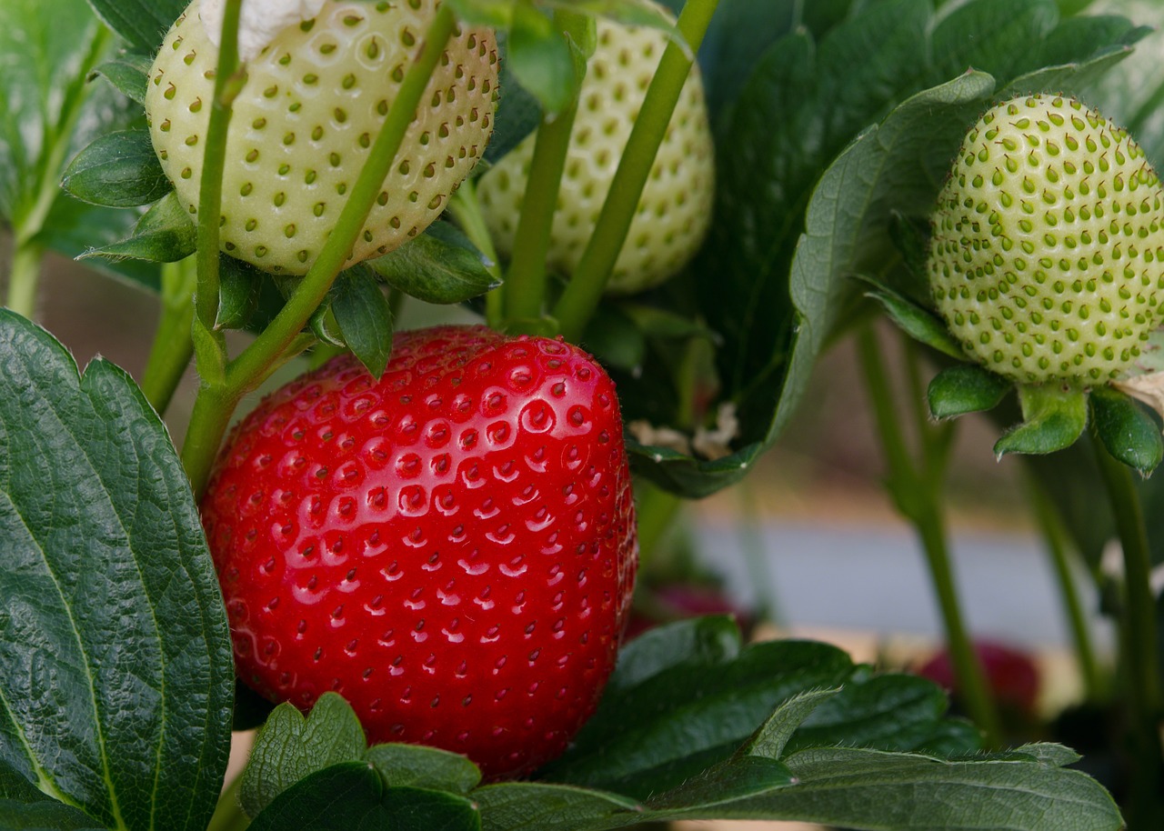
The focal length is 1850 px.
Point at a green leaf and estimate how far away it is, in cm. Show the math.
Location: (690, 715)
Opposite edges: (546, 776), (839, 651)
Span in pixels = sqrt((839 - 546)**2 + (776 - 651)**2) = 319 px
Actual span ~ 3.1 cm
Depth = focal length * actual span / span in pixels = 1850 * 3.1 / 319 = 18.0 cm
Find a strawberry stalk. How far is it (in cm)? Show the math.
Location: (927, 522)
Opposite edges: (867, 326), (993, 745)
Span in pixels = sqrt((993 - 867)**2 + (745 - 326)**2) = 438 px
Actual span ~ 5.9 cm
Depth = focal length * actual span / span in pixels = 1850 * 5.9 / 438 = 24.9 cm
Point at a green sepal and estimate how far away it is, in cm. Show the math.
Location: (436, 266)
Opposite edges: (366, 262), (499, 283)
Span in pixels = sqrt((499 - 366)**2 + (283 - 262)**2) = 135 px
Actual span ~ 1.1 cm
Depth = focal length * actual span / span in pixels = 1850 * 1.1 / 135 = 15.1 cm
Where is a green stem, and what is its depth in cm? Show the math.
Location: (318, 273)
Opposite edges: (189, 475), (454, 17)
Span in pixels = sqrt((454 - 189)**2 + (475 - 17)**2) = 529 px
Actual span ~ 4.0 cm
Depth = focal length * actual span / span in pixels = 1850 * 4.0 / 529 = 14.0 cm
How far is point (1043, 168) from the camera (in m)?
0.155
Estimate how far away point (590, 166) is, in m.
0.184
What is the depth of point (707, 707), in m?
0.178
